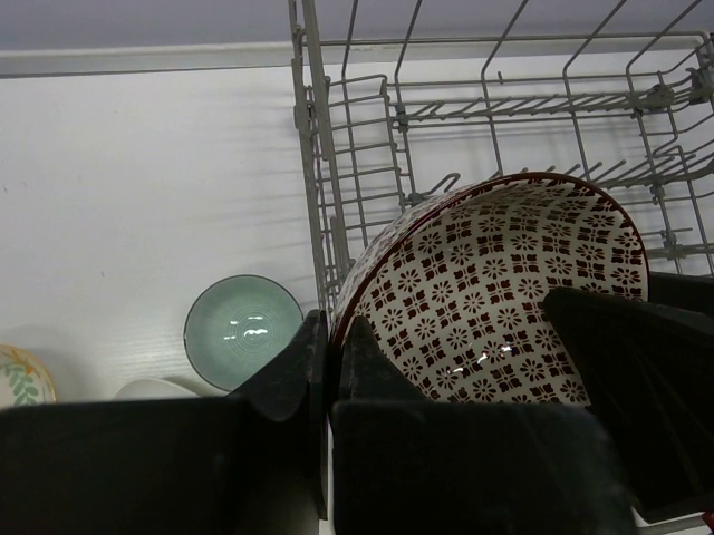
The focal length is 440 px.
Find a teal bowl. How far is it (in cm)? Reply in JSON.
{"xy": [243, 320], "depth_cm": 44.5}
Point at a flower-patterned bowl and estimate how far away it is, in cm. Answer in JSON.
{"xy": [450, 287], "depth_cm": 18.1}
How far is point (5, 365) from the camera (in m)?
0.43
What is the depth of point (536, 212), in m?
0.15
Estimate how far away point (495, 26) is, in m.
0.55
